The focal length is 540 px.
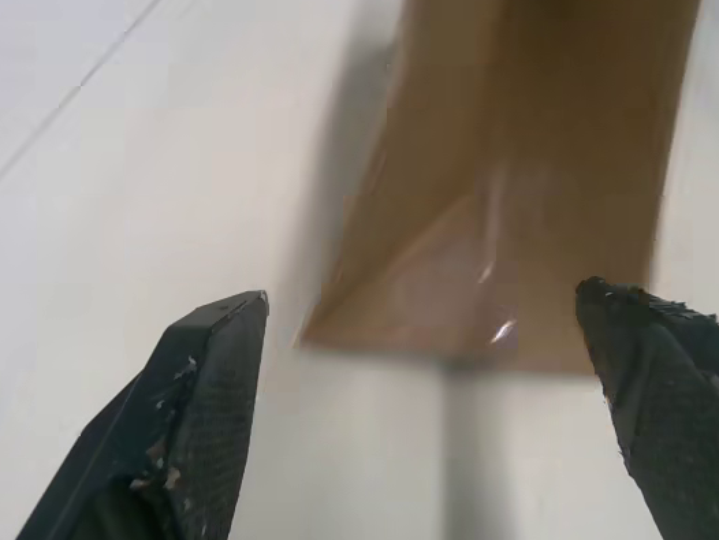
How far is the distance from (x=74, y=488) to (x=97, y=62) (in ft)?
0.830

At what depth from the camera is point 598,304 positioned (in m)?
0.092

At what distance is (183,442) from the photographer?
64 mm

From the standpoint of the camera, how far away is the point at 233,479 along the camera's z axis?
80 millimetres

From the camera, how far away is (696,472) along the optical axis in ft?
0.214

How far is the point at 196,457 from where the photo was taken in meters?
0.067

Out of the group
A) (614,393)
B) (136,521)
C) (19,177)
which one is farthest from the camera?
(19,177)

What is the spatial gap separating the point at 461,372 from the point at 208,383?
10.2 centimetres

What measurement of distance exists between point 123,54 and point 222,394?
24.6 cm

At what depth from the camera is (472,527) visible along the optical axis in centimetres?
14.2

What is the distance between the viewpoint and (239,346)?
0.086 meters

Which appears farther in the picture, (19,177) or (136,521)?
(19,177)

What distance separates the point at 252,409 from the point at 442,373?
78 millimetres

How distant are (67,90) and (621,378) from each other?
25.3 cm

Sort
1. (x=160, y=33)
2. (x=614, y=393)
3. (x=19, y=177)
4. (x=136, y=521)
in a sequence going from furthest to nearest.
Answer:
(x=160, y=33) > (x=19, y=177) > (x=614, y=393) > (x=136, y=521)

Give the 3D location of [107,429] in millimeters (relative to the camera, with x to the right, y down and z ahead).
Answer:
(-29, 19, 64)

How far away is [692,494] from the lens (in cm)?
6.6

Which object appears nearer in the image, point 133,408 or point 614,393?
point 133,408

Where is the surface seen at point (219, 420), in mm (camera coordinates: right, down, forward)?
(-19, 21, 75)

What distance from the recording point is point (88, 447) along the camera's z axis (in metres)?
0.063

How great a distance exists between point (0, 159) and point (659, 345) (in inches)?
9.38

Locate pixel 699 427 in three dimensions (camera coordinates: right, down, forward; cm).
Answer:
(4.2, 2.0, 6.4)

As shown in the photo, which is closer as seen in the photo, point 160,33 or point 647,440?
point 647,440
